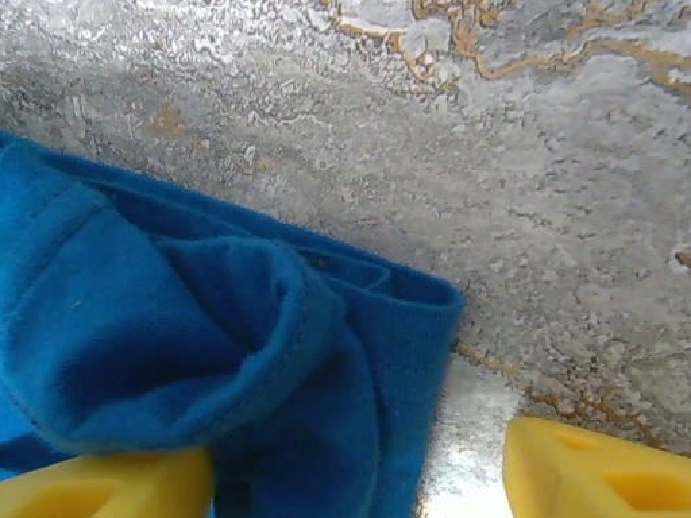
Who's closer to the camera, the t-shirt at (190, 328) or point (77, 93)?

The t-shirt at (190, 328) is closer.

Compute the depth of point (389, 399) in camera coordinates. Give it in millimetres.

91 millimetres from the camera.

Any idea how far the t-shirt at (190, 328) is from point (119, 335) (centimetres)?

About 1.0 centimetres apart.

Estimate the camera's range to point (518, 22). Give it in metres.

Point (518, 22) sits about 0.082 metres away.

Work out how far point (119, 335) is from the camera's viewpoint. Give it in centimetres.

Close to 7.5 centimetres.

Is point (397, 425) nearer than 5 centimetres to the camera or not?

no

